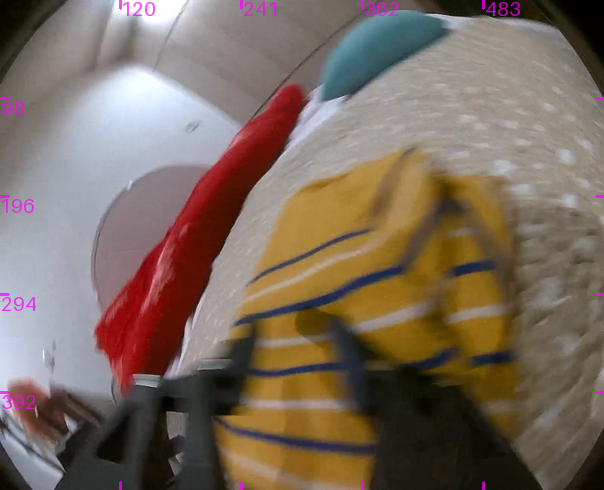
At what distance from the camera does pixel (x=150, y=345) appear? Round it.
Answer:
18 in
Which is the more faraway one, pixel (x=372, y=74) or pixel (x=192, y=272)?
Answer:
Pixel (x=192, y=272)
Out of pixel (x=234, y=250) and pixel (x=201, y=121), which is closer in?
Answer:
Pixel (x=234, y=250)
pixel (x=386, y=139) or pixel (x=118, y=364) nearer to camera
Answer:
Pixel (x=386, y=139)
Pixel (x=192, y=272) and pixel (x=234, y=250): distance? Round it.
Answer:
7 in
